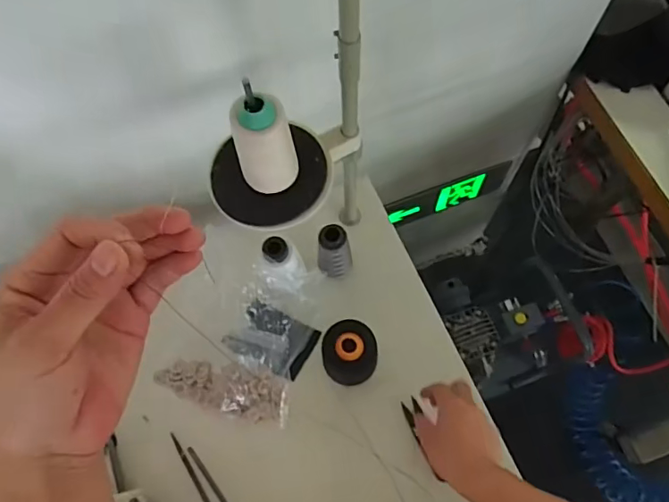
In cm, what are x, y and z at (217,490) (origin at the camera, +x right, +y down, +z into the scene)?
(-13.8, 28.2, 59.4)

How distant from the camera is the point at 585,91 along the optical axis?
0.82m

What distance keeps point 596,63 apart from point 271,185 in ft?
2.05

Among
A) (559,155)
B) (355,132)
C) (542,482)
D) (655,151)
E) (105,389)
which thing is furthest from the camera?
(542,482)

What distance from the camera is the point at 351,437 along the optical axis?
61.0 centimetres

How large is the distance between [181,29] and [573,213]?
0.86 m

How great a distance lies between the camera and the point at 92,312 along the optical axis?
222 mm

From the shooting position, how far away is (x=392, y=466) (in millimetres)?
600

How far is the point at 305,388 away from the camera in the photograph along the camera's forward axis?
0.62 metres

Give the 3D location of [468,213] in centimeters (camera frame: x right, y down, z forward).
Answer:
(37.2, -10.3, 140.2)

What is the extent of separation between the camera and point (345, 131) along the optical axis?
51.3 centimetres

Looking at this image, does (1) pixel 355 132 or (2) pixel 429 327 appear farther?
(2) pixel 429 327

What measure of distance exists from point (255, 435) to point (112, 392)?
0.38 meters

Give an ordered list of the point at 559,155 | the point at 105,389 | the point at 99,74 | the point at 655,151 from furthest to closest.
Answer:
1. the point at 559,155
2. the point at 655,151
3. the point at 99,74
4. the point at 105,389

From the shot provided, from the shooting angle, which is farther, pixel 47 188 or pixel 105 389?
pixel 47 188

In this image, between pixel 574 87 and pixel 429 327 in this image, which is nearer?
pixel 429 327

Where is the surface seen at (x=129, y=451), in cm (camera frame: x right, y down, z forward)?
(-24.8, 24.3, 61.3)

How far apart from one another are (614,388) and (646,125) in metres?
0.66

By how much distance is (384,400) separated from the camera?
24.53 inches

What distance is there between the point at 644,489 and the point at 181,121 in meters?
1.19

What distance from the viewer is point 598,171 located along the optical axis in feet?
3.22

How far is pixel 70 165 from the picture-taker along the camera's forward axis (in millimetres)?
625

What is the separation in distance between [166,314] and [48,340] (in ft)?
1.47
